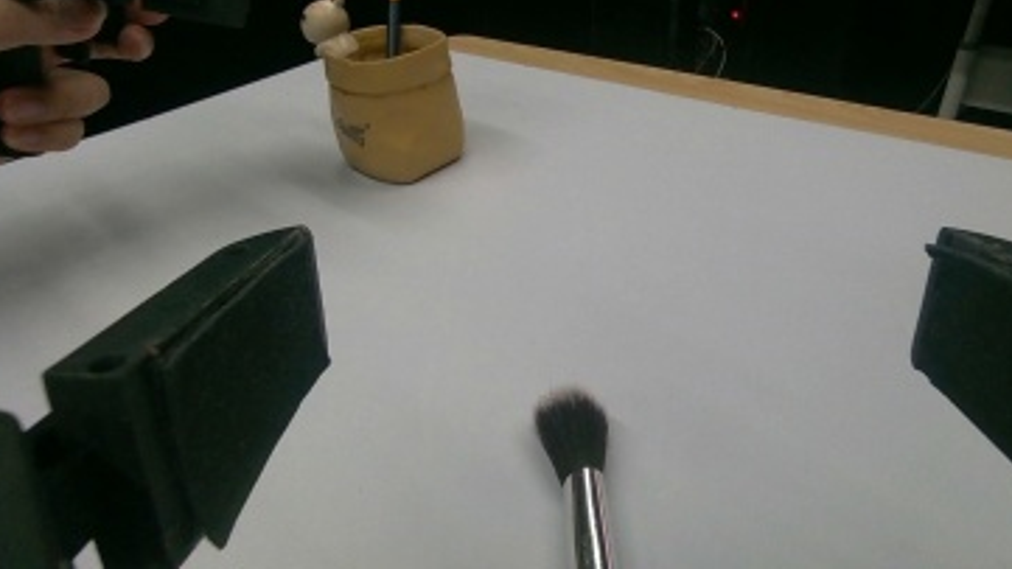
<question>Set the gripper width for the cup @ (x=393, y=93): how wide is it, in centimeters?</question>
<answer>It measures about 7.5 cm.</answer>
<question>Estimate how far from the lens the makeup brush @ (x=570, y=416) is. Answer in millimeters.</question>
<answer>Roughly 192 mm.</answer>
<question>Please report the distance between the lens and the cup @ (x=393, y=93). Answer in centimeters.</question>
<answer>It's 34.0 cm away.</answer>
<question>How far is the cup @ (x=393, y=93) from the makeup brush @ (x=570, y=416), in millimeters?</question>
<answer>Around 223 mm.</answer>
